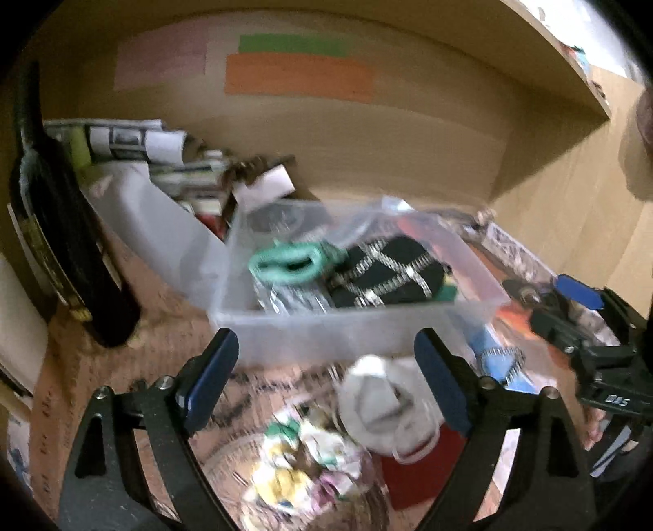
Query: Measure the straight-line distance from point x=476, y=217 to the teal scrunchie @ x=286, y=265. Write 'unknown' for anything that's not in the picture.
Result: about 45.9 cm
Query: Point to the black pouch, then give the depth in centimeters. Write 'unknown' for anything that's not in the picture.
Result: x=387, y=274, 23.6 cm
